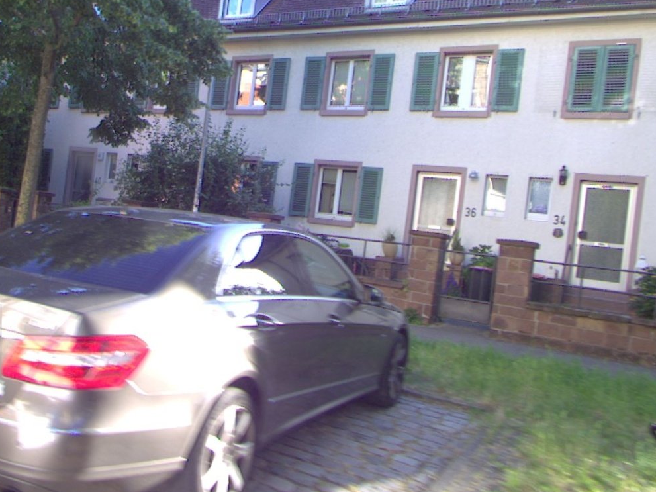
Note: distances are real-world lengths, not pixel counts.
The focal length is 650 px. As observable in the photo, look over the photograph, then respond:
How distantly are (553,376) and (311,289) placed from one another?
4.14 meters

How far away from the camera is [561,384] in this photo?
22.9 ft

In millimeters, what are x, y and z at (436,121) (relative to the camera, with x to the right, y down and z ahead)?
(2495, -2825, 15865)

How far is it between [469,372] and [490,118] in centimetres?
935

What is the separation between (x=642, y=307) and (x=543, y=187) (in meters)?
3.33

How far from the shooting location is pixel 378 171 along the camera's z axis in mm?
16348

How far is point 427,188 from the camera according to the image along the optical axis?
53.1ft

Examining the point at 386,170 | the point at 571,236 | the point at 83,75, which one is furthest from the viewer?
the point at 386,170

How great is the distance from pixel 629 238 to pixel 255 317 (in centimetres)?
1272

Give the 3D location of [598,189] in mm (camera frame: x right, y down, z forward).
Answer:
(5597, -1154, 14663)

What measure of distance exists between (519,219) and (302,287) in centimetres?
1185

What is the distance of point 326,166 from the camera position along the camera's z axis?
1714cm

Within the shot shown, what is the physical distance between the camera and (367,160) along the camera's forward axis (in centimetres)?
1652

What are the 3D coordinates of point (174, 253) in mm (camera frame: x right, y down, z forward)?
(-748, 36, 3105)

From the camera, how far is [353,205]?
16.8 metres

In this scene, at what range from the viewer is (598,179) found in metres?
14.5

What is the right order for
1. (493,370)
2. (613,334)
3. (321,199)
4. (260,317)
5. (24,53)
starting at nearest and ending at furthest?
(260,317)
(493,370)
(613,334)
(24,53)
(321,199)

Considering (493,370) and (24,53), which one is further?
(24,53)

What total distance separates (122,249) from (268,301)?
0.92 meters

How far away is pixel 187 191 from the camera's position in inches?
569

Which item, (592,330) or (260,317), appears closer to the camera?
(260,317)

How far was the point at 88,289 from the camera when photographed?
9.17 ft

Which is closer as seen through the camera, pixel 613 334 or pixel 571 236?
pixel 613 334
